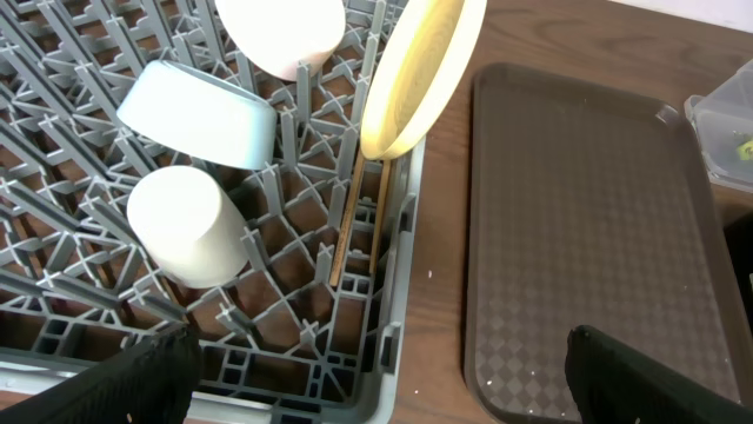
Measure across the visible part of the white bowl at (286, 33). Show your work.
Real size ≈ 9.1 cm
Opposite edges: (233, 40), (340, 40)
Size in the image = 340 − 233 = 107 px
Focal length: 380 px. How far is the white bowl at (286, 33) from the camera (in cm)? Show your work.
Depth = focal length × real size ÷ size in the image = 380 × 9.1 ÷ 107 = 32.3 cm
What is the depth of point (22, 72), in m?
0.316
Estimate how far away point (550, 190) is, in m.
0.432
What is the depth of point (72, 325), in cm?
29.4
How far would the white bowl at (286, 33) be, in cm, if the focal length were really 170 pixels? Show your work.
Depth = focal length × real size ÷ size in the image = 170 × 9.1 ÷ 107 = 14.5 cm
